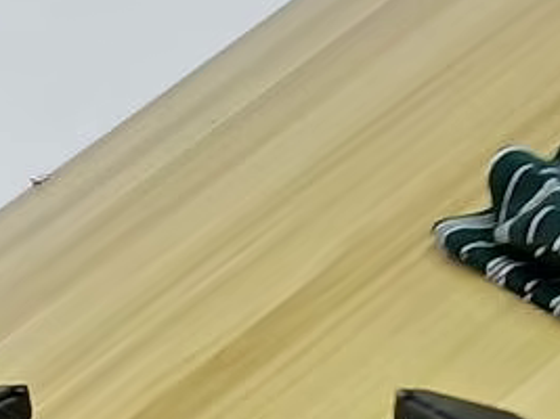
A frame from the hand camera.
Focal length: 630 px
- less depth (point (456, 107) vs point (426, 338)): Point (426, 338)
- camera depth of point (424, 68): 486 mm
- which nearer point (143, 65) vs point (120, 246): Point (120, 246)
